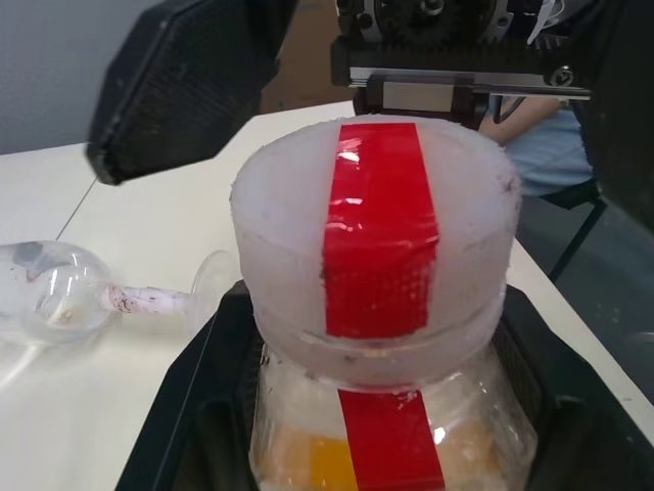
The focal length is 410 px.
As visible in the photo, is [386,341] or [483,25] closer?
[386,341]

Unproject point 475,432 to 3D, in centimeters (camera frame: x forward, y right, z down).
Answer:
(6.1, 2.2, 2.8)

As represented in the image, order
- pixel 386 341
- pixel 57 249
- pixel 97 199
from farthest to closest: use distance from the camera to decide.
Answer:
pixel 97 199
pixel 57 249
pixel 386 341

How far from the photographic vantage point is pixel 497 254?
5.5 cm

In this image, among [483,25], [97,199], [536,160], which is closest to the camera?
[483,25]

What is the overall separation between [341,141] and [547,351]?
47 millimetres

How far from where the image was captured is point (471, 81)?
109 mm

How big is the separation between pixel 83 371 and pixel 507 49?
0.267m

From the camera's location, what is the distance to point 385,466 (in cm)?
5.8

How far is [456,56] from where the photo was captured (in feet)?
0.352

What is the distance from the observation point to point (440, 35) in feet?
0.346

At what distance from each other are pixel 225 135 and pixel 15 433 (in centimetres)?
23.8

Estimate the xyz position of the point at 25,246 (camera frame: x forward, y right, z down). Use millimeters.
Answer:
(246, -186, -1)

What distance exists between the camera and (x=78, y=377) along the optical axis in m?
0.237

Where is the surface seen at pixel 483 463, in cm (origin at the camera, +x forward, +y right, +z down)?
(6.0, 2.3, 3.2)

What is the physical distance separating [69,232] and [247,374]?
376 mm

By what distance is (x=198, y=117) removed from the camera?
0.066 metres

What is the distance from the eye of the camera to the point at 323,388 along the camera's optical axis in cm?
6.1

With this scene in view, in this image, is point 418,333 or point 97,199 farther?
point 97,199

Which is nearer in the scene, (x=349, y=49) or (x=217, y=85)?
(x=217, y=85)

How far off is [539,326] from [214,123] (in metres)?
0.065

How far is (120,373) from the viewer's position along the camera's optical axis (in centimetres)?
23.7

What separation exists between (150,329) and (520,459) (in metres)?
0.247
